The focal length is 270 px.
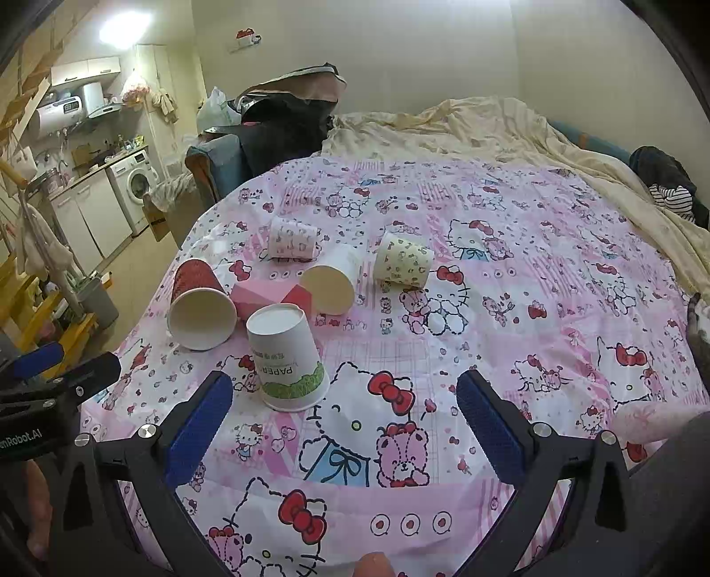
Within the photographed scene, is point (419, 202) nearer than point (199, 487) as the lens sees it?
No

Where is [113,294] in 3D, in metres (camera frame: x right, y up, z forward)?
(-1.604, 0.006, 1.406)

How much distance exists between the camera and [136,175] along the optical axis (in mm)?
2045

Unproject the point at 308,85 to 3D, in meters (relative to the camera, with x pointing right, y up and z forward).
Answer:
(-0.166, 0.984, 1.002)

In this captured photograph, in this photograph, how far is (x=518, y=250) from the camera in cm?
40.0

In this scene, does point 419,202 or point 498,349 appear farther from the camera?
point 419,202

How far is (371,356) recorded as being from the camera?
0.977 feet

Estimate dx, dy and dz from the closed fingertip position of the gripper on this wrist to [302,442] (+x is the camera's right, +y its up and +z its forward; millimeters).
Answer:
(-37, -92, 84)

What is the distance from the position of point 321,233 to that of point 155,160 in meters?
3.053

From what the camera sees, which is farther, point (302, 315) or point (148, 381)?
point (148, 381)

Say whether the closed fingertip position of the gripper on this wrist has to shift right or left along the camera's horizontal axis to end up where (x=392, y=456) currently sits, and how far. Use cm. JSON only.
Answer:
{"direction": "right", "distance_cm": 3.9}

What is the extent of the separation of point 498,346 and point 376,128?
4.579ft

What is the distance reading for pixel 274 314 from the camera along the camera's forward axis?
236 mm

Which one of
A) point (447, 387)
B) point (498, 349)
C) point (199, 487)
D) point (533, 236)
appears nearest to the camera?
point (199, 487)

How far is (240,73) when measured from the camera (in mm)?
1201

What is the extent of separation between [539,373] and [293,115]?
131.2cm

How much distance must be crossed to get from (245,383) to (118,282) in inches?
79.16

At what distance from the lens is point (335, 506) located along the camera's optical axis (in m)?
0.168

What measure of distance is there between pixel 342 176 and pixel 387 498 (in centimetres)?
78.7

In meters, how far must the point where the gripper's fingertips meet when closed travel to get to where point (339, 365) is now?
0.168

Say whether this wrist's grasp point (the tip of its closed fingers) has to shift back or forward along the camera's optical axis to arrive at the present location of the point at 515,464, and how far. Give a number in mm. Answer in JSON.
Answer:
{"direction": "back", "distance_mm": 74}

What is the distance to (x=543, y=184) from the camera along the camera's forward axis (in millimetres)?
629

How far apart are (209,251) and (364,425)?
0.429 meters

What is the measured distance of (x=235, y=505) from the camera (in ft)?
0.540

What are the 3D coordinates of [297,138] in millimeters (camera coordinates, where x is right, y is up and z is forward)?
(-215, 728, 1107)

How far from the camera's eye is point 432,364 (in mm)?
277

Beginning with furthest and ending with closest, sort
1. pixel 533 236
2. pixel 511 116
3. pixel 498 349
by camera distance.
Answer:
pixel 511 116 > pixel 533 236 > pixel 498 349
